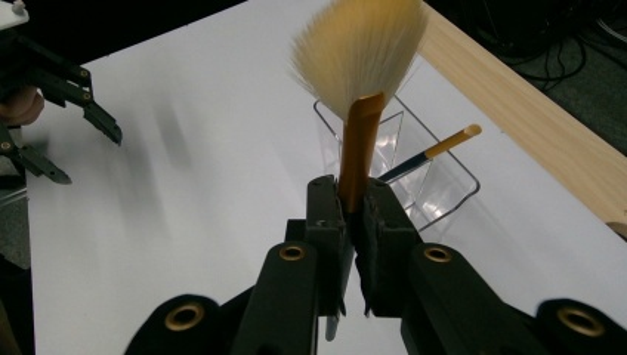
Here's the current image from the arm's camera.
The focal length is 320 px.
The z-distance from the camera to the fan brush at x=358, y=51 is 7.3 centimetres.
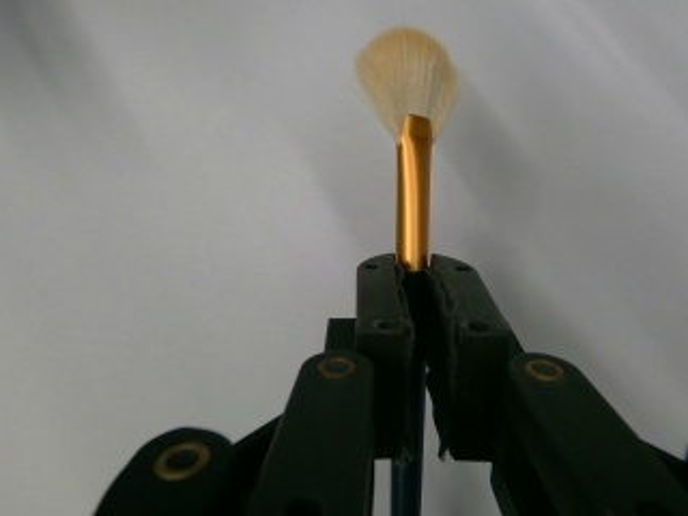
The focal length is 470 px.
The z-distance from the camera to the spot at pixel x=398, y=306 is 7.9 centimetres.
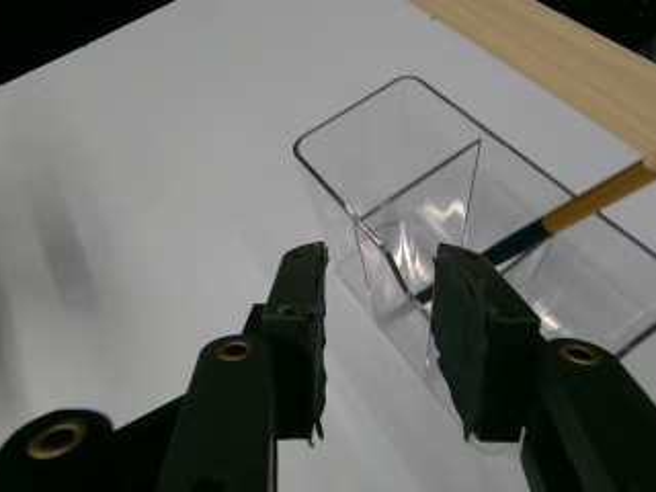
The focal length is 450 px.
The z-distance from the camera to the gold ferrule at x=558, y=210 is 14.2 centimetres.
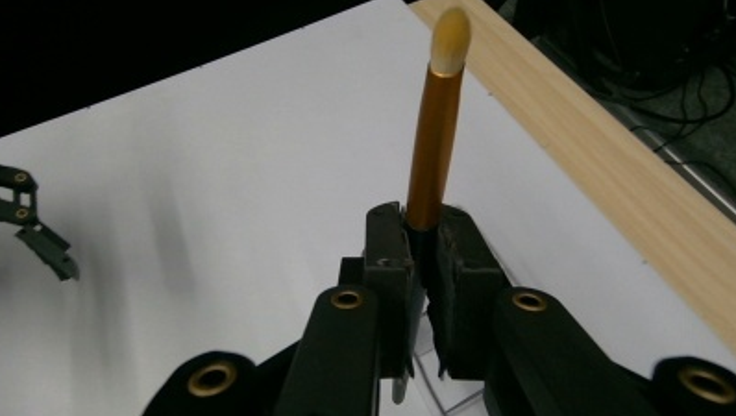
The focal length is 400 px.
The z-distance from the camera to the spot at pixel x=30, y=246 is 23.7 centimetres.
